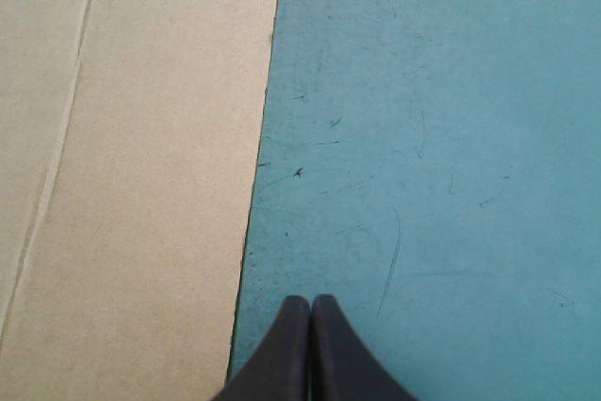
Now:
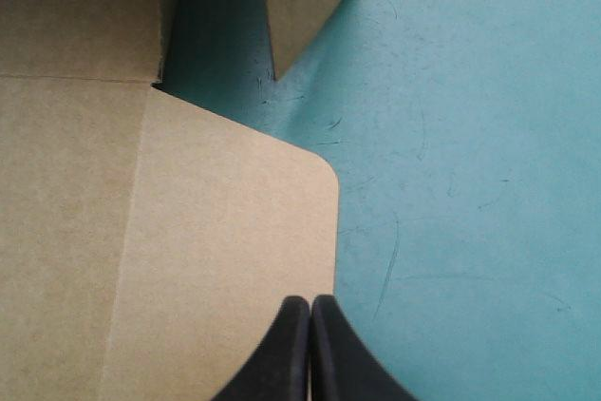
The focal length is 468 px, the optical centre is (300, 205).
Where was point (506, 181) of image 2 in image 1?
[507, 179]
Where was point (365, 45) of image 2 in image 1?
[364, 44]
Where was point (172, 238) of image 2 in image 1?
[173, 239]
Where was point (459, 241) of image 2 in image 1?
[460, 239]
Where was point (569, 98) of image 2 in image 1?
[569, 94]
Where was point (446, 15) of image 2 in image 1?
[445, 14]
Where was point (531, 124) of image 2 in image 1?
[531, 121]
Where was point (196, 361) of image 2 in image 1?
[198, 362]
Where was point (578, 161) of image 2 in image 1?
[579, 157]
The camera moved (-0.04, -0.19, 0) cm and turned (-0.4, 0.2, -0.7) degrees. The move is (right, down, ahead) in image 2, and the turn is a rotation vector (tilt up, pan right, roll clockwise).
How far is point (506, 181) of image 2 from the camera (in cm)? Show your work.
Same point in image 1: (507, 179)
Lens distortion: small
With the camera's turn undone = (507, 179) rotated by (0.4, -0.2, 0.7) degrees = (505, 178)
Disparity in y = 178 - 181 = -3 px, too small to triangulate
Depth by eye ≈ 22.9 cm
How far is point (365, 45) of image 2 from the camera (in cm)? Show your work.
Same point in image 1: (364, 44)
Lens distortion: small
With the camera's turn undone = (364, 44) rotated by (0.4, -0.2, 0.7) degrees = (364, 41)
Disparity in y = 41 - 45 = -4 px, too small to triangulate
Depth by eye ≈ 25.1 cm
